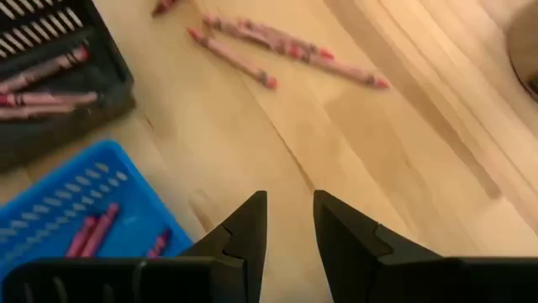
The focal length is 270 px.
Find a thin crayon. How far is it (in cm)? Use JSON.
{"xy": [253, 71], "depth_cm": 23.7}
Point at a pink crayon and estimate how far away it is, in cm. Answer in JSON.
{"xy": [105, 221], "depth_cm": 19.9}
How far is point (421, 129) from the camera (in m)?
0.24
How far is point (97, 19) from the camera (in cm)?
18.4
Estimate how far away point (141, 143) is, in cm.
21.9
